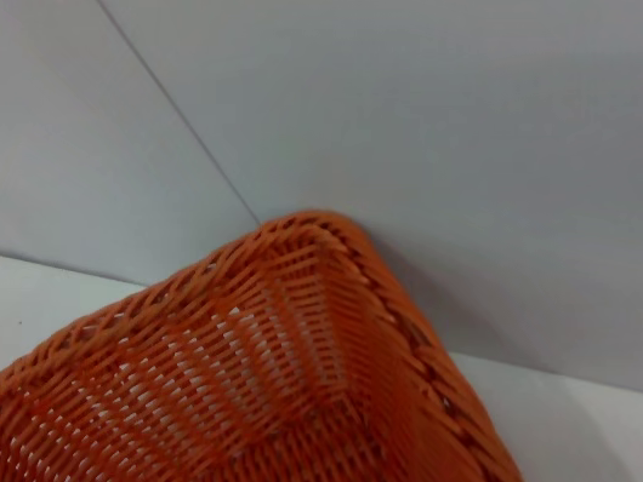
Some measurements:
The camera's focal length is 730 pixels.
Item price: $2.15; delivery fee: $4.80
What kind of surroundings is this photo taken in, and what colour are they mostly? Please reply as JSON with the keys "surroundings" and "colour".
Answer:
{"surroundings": "a corner formed by plain, smooth panels or walls above a flat surface", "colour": "white"}
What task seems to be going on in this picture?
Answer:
Unclear; perhaps approaching a basket
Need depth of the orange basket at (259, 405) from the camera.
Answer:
Depth: 35.8cm.
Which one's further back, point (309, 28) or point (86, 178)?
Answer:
That would be point (86, 178).
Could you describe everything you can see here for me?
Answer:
A reddish-orange woven basket fills the lower part of the view, with a braided rim and small gaps in its weave. Behind it are plain white or pale grey panels that meet at a corner, above a white surface. No other objects are clearly visible.
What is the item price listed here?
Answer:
The item price is $2.15.
